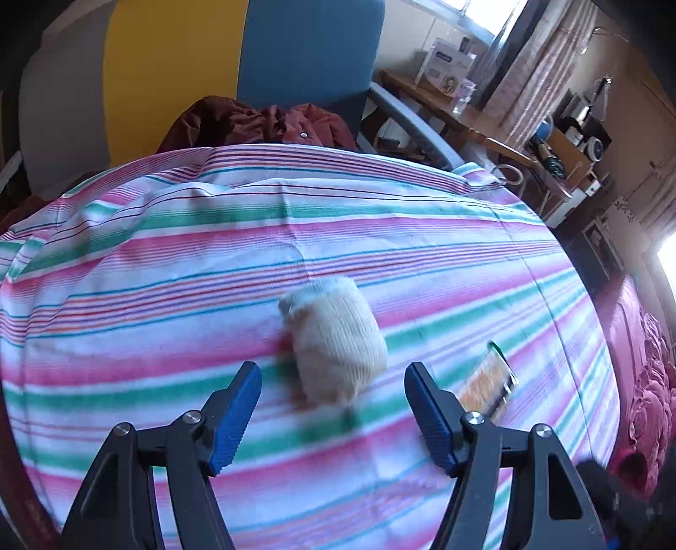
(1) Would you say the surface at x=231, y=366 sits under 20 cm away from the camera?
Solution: yes
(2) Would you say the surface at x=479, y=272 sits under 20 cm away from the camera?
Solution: no
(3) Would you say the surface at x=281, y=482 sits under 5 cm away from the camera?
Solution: no
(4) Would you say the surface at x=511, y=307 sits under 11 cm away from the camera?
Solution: no
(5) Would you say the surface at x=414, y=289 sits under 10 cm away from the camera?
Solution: no
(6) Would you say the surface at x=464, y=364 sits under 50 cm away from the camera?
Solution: yes
